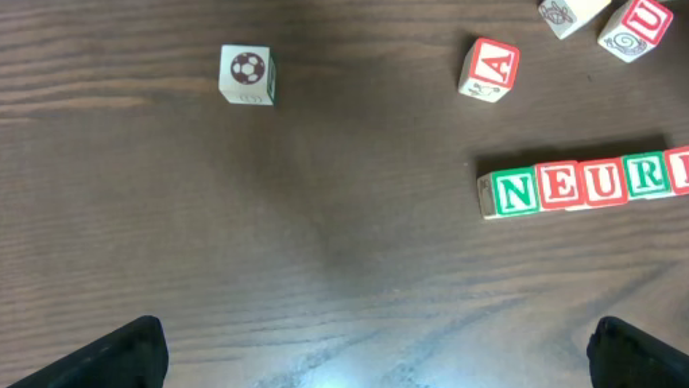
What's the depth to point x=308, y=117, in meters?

Around 0.311 meters.

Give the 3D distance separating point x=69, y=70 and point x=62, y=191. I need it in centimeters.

My estimate is 8.4 centimeters.

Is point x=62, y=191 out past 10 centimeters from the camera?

Yep

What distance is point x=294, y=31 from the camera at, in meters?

Maybe 0.318 meters.

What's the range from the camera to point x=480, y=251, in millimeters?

It's about 303 millimeters away.

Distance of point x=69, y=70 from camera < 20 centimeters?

Nope

